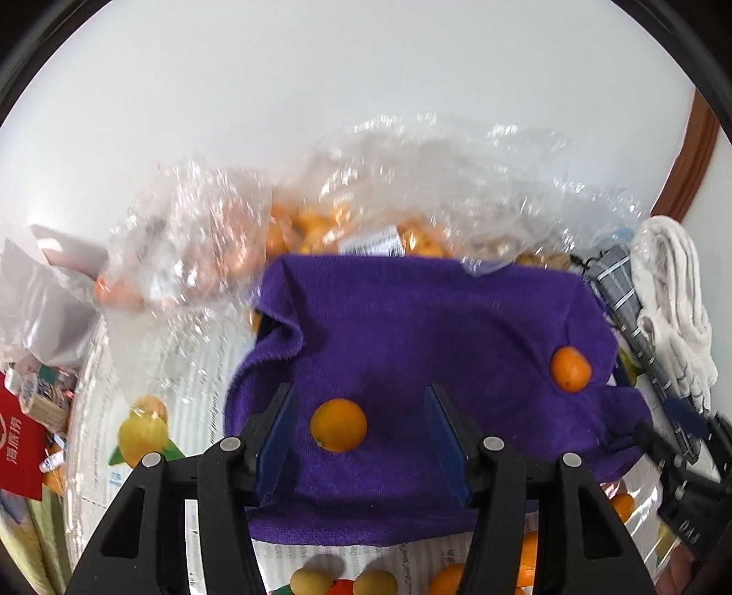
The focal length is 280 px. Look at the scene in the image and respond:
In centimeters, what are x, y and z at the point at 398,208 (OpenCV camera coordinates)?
(3.3, -10.3, 25.0)

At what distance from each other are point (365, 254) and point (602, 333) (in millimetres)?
254

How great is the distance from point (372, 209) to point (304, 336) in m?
0.128

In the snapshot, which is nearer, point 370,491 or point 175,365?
point 370,491

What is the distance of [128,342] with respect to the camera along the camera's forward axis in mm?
202

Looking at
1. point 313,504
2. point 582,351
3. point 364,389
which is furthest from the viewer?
point 582,351

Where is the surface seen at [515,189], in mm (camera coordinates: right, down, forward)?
(163, -137, 246)

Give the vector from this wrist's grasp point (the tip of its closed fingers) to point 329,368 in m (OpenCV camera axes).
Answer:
(-0.024, 0.003, 0.073)

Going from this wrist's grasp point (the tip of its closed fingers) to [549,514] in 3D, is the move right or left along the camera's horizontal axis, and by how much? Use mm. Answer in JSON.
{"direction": "right", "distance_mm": 52}

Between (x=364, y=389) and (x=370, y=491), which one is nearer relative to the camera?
(x=370, y=491)

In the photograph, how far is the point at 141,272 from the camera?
7.58 inches

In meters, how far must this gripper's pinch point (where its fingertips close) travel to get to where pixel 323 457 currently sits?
0.069

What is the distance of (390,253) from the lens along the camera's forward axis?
246mm

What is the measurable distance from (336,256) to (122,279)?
208mm

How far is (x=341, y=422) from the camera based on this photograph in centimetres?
15.4

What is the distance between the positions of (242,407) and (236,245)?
0.134m

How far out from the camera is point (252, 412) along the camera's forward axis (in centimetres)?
15.0

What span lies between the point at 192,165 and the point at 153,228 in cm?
6.5

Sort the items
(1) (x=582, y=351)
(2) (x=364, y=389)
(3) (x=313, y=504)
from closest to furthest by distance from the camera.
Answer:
(3) (x=313, y=504), (2) (x=364, y=389), (1) (x=582, y=351)

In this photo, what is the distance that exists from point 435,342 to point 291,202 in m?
0.182

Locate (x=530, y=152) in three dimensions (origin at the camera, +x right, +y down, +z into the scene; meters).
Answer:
(0.165, -0.162, 0.205)

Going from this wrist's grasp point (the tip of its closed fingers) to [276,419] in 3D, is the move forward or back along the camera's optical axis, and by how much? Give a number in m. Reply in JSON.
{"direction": "back", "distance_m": 0.042}

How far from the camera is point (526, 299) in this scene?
249 mm

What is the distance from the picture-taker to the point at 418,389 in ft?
0.646

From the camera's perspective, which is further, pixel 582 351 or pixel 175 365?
pixel 582 351

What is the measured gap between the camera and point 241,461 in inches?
2.75

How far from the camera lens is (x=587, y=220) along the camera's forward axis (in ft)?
0.701
